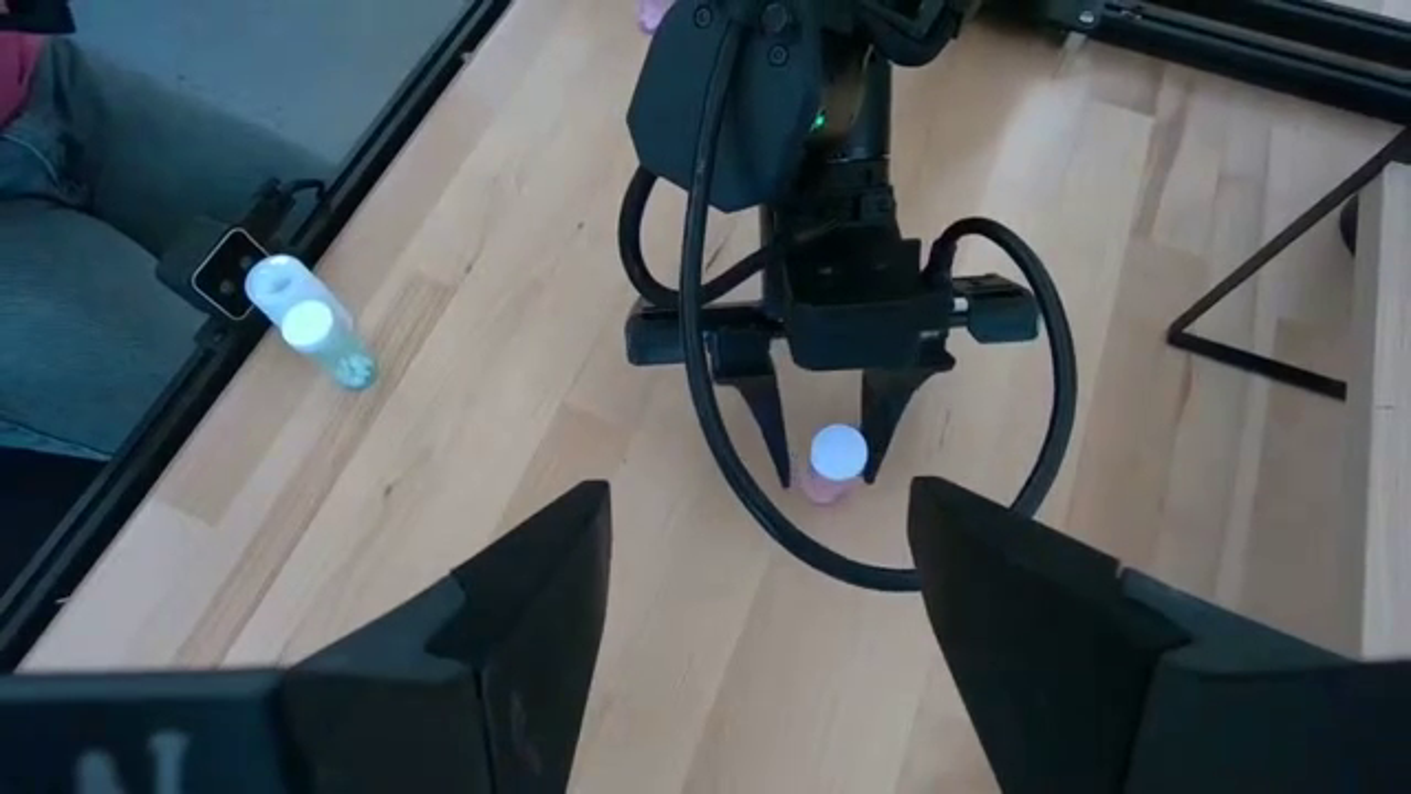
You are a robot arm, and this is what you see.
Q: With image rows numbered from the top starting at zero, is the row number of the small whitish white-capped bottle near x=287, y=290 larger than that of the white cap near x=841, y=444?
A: no
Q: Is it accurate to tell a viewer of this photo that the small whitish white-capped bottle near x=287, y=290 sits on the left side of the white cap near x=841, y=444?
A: yes
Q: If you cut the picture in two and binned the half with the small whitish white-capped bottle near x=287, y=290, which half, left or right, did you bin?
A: left
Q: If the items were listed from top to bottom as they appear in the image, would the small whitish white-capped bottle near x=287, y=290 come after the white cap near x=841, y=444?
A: no
